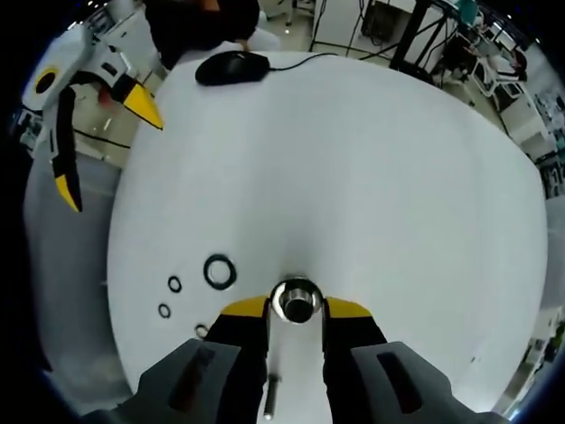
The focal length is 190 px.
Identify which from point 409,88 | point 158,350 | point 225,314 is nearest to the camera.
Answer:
point 225,314

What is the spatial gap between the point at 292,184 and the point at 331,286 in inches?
4.10

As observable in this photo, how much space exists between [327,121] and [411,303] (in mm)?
225

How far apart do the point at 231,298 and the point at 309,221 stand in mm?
107

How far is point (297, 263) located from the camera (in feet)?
0.563

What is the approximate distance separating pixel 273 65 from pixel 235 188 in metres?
0.197

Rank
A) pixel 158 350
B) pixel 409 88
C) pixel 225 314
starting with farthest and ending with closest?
1. pixel 409 88
2. pixel 158 350
3. pixel 225 314

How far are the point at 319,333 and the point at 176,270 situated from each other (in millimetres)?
159

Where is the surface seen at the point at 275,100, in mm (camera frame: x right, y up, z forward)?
(-10, 137, 208)

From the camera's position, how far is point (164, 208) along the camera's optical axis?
18.9 cm

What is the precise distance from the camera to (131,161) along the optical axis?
0.207 metres

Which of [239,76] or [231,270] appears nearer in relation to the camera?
[231,270]

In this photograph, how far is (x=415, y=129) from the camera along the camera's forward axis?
19.3 cm

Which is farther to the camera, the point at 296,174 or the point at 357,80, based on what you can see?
the point at 357,80

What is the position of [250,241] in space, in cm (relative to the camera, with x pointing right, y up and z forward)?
(-3.0, -2.8, 17.8)

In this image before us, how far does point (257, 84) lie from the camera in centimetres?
21.6

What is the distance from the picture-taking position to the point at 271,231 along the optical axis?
178 millimetres

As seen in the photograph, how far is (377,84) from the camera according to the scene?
209 millimetres

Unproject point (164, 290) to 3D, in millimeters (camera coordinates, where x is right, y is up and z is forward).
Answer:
(-133, -87, 172)

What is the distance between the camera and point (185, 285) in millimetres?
172

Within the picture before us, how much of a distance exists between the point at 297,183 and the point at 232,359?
16.1 centimetres

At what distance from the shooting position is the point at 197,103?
216mm

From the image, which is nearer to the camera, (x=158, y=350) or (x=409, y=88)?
(x=158, y=350)
